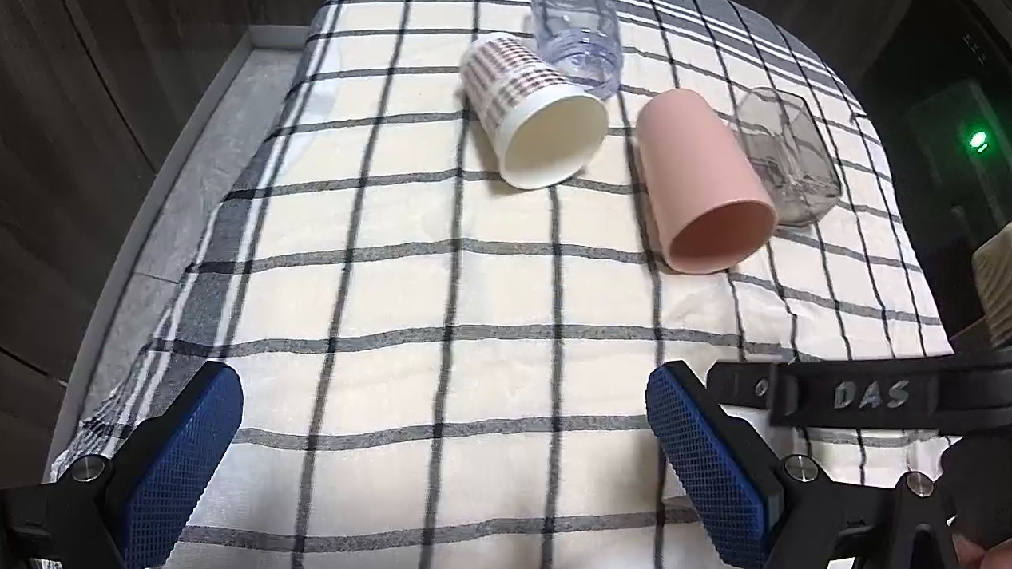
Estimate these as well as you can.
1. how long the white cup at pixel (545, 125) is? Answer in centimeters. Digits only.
10.4
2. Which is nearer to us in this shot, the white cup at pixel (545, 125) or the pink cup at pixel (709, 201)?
pink cup
